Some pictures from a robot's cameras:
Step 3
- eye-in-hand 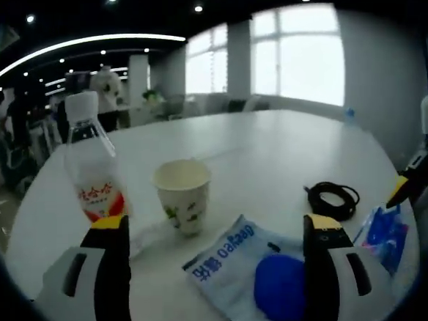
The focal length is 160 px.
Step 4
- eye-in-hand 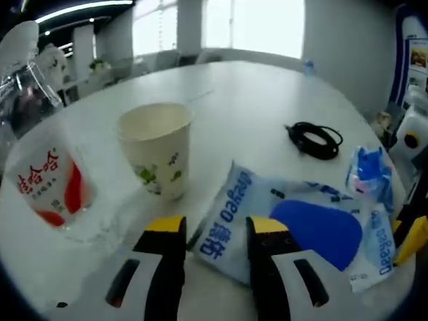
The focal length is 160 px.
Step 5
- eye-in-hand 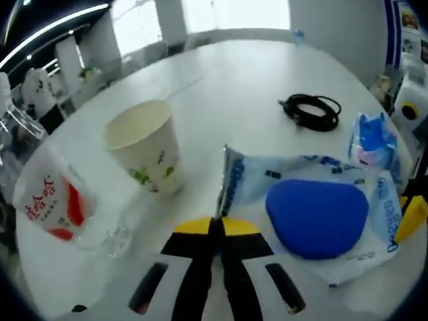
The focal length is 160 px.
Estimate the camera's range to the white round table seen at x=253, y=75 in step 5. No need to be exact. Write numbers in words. Three hundred seventy-four millimetres.
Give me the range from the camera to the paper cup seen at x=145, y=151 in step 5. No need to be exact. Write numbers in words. One hundred one millimetres.
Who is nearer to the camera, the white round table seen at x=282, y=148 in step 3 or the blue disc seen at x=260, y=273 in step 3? The blue disc.
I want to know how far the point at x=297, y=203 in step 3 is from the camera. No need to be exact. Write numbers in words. Two hundred twenty-nine millimetres.
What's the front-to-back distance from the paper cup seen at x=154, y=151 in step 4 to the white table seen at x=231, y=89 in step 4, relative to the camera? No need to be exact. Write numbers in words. Three hundred fifty-eight millimetres.
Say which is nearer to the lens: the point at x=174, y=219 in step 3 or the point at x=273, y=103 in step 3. The point at x=174, y=219 in step 3.
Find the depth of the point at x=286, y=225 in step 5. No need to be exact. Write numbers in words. One hundred five millimetres.
